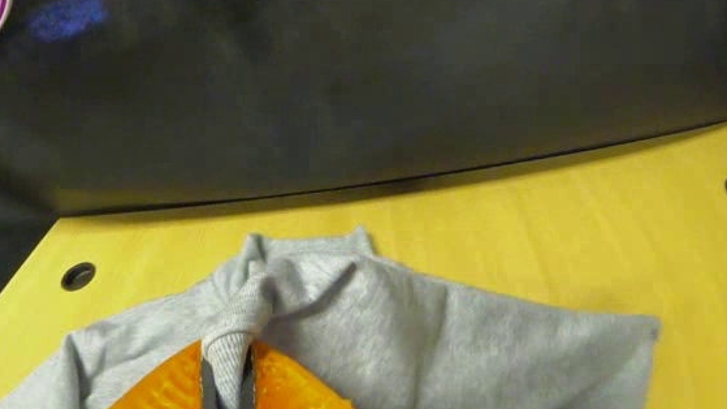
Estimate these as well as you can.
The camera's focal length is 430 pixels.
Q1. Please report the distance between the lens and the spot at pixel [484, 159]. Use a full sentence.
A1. From the lens, the spot at pixel [484, 159] is about 19.1 inches away.

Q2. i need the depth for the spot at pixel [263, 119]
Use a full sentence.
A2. The spot at pixel [263, 119] sits 17.1 inches from the camera.

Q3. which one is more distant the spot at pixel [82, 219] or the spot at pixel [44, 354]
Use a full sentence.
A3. Looking at the spot at pixel [82, 219] and the spot at pixel [44, 354], the one further back is the spot at pixel [82, 219].

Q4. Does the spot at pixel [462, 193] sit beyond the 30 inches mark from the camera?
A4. No.

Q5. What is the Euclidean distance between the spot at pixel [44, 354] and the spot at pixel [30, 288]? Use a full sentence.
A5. A straight line from the spot at pixel [44, 354] to the spot at pixel [30, 288] would be 6.0 inches long.

